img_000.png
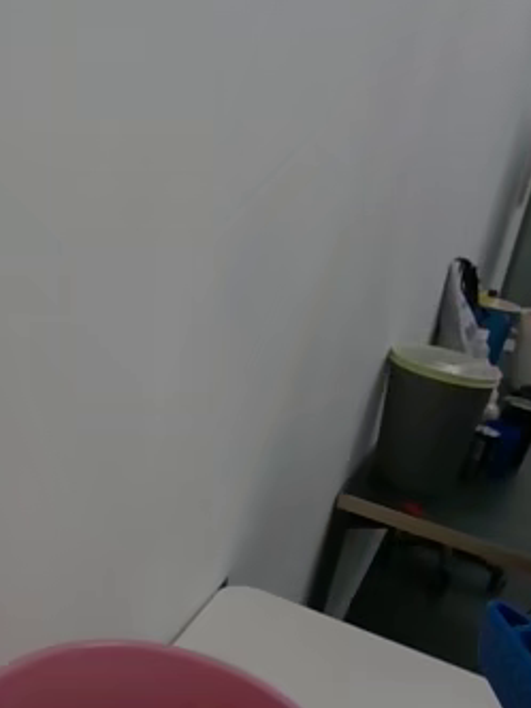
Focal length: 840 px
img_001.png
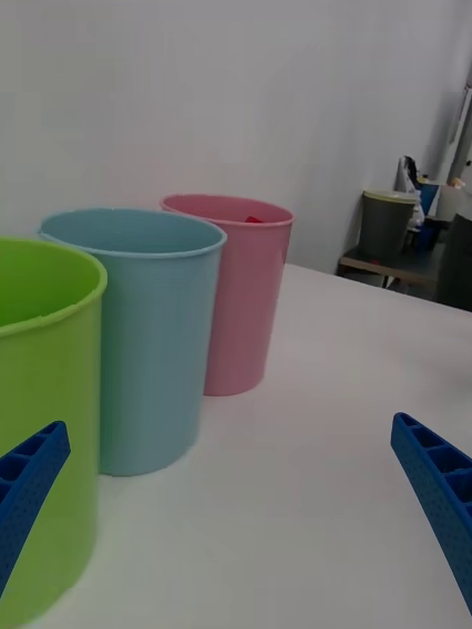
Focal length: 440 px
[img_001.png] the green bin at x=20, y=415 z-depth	22.8 centimeters
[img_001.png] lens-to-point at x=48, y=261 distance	32.7 centimeters
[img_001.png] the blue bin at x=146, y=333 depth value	35.4 centimeters
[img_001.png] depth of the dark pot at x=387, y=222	166.7 centimeters
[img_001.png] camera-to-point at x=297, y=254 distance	121.1 centimeters
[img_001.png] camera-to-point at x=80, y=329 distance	24.2 centimeters
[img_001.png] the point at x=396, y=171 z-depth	221.8 centimeters
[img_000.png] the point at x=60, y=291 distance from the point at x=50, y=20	12.3 centimeters
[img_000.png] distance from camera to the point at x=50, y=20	34.3 centimeters
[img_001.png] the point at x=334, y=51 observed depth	102.5 centimeters
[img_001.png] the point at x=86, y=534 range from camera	32.3 centimeters
